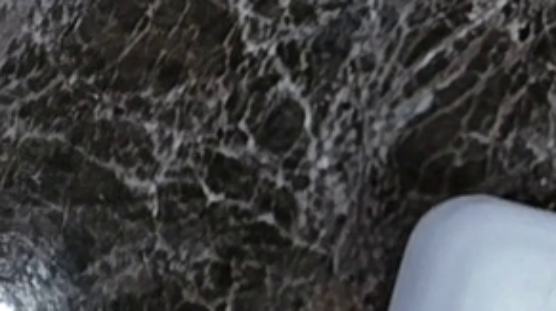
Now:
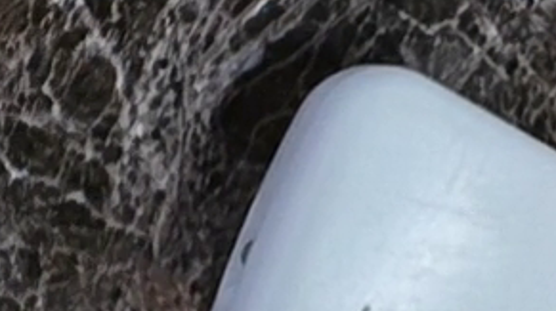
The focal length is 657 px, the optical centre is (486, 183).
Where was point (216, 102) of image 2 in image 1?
[392, 140]
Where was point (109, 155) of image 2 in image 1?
[298, 183]
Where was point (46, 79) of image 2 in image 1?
[242, 117]
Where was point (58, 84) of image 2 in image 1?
[253, 122]
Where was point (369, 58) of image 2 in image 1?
[520, 106]
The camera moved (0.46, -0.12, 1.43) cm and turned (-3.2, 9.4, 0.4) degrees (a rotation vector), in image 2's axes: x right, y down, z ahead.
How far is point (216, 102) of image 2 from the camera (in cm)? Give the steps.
Same point in image 1: (392, 140)
Lens distortion: too large to triangulate
Depth ≈ 7.7 cm
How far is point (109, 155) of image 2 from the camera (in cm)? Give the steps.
Same point in image 1: (298, 183)
Lens distortion: too large to triangulate
Depth ≈ 7.1 cm
